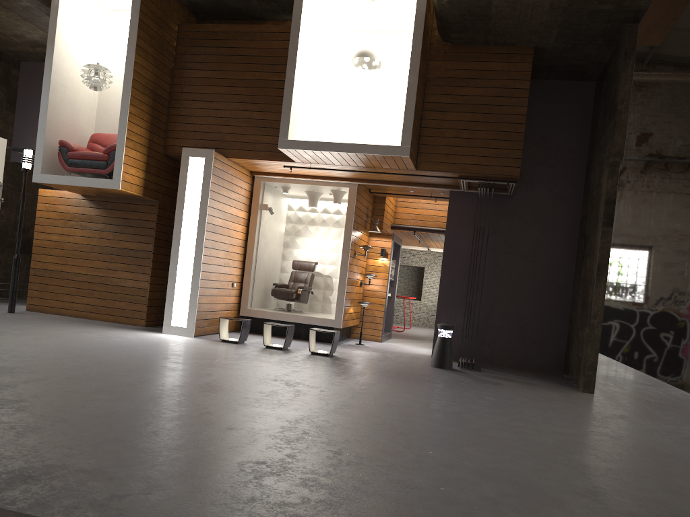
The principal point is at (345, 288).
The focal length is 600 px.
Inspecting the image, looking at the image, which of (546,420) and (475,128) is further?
(475,128)

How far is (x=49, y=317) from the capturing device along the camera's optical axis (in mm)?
10352

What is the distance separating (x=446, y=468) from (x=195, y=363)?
4.00m

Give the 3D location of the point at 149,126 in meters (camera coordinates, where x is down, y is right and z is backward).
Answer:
(-2.70, -3.25, -9.94)

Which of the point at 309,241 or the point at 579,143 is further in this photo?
the point at 309,241

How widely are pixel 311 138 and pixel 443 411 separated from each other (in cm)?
590

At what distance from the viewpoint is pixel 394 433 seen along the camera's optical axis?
15.6 feet

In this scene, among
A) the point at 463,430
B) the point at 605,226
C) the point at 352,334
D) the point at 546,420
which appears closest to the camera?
the point at 463,430

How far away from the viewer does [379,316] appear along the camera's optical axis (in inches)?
496

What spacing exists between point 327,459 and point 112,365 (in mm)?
3485

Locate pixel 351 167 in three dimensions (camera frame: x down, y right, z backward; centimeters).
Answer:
(-199, 11, -982)

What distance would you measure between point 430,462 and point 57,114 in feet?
29.1

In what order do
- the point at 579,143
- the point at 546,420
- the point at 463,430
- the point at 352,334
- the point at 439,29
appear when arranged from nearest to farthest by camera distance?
the point at 463,430, the point at 546,420, the point at 439,29, the point at 579,143, the point at 352,334

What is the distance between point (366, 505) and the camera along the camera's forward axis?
3.11 metres

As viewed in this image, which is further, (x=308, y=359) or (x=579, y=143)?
(x=579, y=143)

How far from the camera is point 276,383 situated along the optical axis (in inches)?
251

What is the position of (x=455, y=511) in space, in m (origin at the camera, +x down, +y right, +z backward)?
(1.18, 0.59, -3.15)

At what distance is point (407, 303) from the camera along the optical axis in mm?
20305

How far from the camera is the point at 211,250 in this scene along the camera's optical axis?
10.0 m

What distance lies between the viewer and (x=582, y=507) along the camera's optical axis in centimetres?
344

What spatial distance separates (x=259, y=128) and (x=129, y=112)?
2065 mm

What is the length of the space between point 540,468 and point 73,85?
381 inches

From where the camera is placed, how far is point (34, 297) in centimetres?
1101
